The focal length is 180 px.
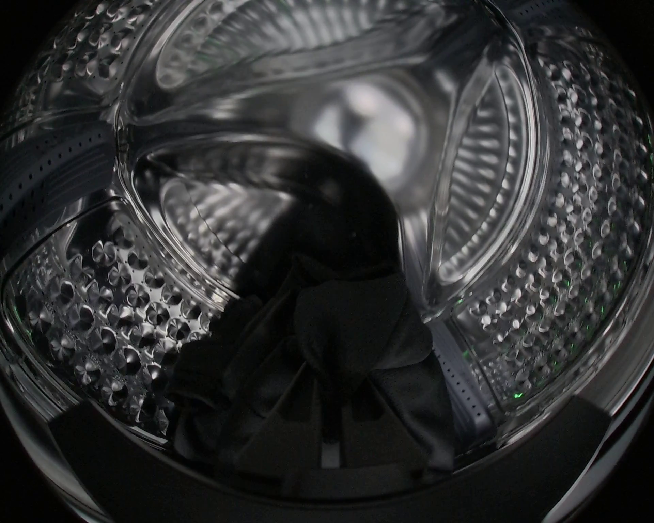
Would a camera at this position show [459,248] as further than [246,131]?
Yes

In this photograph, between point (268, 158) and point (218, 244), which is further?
point (218, 244)

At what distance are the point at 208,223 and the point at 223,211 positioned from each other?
0.027 meters

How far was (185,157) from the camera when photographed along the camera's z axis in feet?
0.364

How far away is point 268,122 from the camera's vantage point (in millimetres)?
98

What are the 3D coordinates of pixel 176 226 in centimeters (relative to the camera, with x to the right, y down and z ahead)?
(-16.9, -3.8, 16.1)

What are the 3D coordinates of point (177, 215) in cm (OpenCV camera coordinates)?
(-16.2, -4.9, 15.4)

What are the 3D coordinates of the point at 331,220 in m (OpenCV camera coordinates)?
(0.005, -0.035, 0.151)

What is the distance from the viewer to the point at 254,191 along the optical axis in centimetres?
13.9

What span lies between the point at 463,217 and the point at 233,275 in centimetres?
28.6

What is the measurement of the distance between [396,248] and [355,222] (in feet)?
0.145

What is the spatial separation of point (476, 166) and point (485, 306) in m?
0.182

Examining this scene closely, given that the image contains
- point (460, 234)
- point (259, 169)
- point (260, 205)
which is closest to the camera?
point (259, 169)

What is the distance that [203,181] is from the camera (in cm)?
13.3

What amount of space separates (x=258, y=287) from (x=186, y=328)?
0.325 feet

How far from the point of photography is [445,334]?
0.202 metres

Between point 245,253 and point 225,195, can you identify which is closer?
point 225,195

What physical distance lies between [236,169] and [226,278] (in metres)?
0.142

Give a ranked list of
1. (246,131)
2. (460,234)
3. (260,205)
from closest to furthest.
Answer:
(246,131), (260,205), (460,234)

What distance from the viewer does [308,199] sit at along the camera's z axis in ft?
0.460

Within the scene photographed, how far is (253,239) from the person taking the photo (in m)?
0.177

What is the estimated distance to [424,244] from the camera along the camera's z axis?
0.161m

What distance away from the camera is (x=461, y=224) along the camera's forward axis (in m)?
0.176
